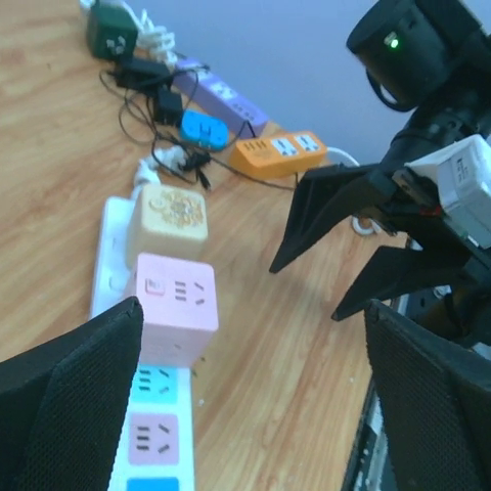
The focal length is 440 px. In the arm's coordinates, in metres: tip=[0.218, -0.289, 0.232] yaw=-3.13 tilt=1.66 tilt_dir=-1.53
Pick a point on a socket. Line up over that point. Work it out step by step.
Socket: at (152, 432)
Where the gripper would land: below the picture
Offset right in the picture ≈ 0.007 m
Offset up in the picture ≈ 0.033 m
Picture right, in the arm's axes = (cos(yaw), sin(yaw)) = (cos(-3.13), sin(-3.13)) = (-1.000, -0.012)
Picture up, in the arm's axes = (-sin(yaw), cos(yaw)) = (0.012, -1.000)
Move = offset right × picture right + offset up × picture up = 0.007 × (-1.000, -0.012) + 0.033 × (0.012, -1.000) = (-0.007, -0.033) m
Target = tip + move = (0.218, -0.289) + (-0.007, -0.033) = (0.211, -0.322) m
Distance to move = √((-0.007)² + (-0.033)²) = 0.034 m
Already lined up (within 0.02 m)? 0.034 ≥ 0.02, so no
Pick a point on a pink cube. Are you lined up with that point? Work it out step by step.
Pink cube: at (170, 285)
Where the gripper would land: below the picture
Offset right in the picture ≈ -0.010 m
Offset up in the picture ≈ 0.112 m
Picture right, in the arm's axes = (cos(yaw), sin(yaw)) = (cos(-3.13), sin(-3.13)) = (-1.000, -0.012)
Picture up, in the arm's axes = (-sin(yaw), cos(yaw)) = (0.012, -1.000)
Move = offset right × picture right + offset up × picture up = -0.010 × (-1.000, -0.012) + 0.112 × (0.012, -1.000) = (0.011, -0.112) m
Target = tip + move = (0.218, -0.289) + (0.011, -0.112) = (0.229, -0.401) m
Distance to move = √(0.011² + (-0.112)²) = 0.113 m
Lined up (within 0.02 m)? 0.113 ≥ 0.02, so no
